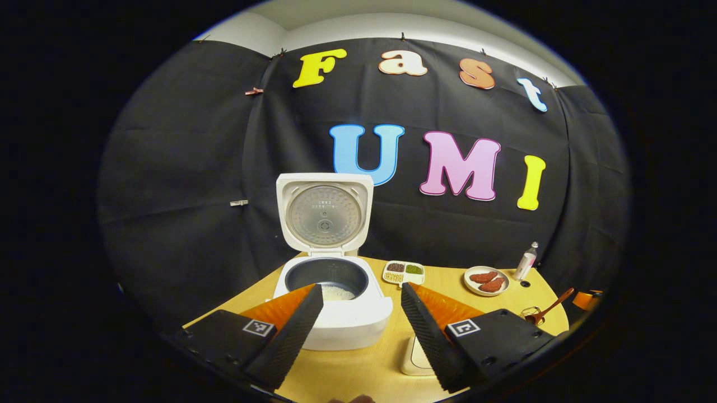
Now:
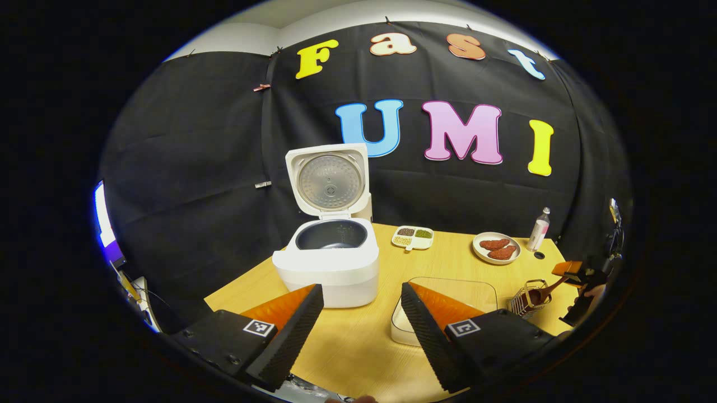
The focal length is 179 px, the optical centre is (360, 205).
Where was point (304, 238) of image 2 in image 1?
[293, 276]
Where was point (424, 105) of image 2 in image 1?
[426, 135]
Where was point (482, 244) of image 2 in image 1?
[472, 277]
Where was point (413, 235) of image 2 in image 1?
[404, 271]
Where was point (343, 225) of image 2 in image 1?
[336, 263]
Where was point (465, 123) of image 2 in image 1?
[464, 158]
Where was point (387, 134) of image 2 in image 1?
[383, 162]
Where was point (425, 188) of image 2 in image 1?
[417, 222]
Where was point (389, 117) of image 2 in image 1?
[388, 145]
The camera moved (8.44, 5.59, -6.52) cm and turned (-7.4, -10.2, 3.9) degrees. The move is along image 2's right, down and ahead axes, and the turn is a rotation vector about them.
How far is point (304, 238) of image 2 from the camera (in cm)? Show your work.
Same point in image 1: (293, 276)
Lens distortion: too large to triangulate
Estimated depth ≈ 51.7 cm
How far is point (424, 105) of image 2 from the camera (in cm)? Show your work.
Same point in image 1: (426, 135)
Lens distortion: too large to triangulate
Estimated depth ≈ 62.2 cm
